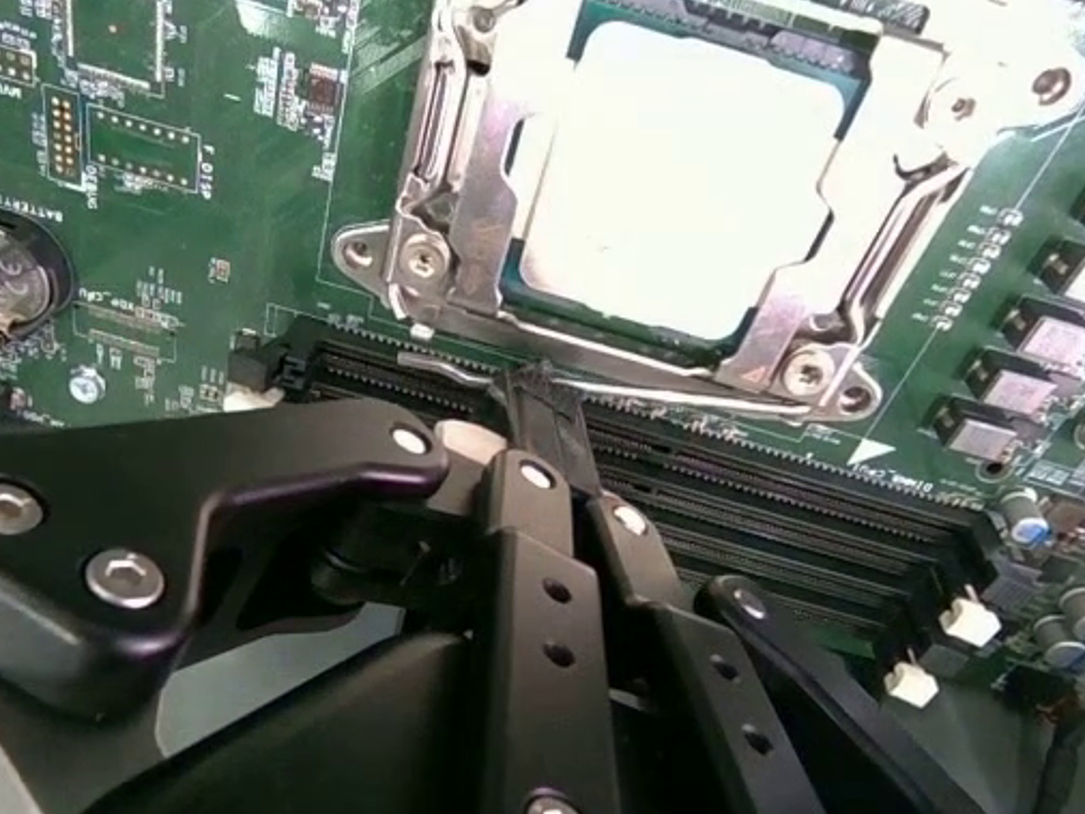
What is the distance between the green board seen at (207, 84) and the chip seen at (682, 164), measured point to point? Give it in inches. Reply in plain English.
Approximately 3.1 inches.
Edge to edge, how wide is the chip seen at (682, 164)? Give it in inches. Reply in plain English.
Around 1.7 inches, I'd say.
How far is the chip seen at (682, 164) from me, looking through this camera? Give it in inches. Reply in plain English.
Looks like 5.0 inches.
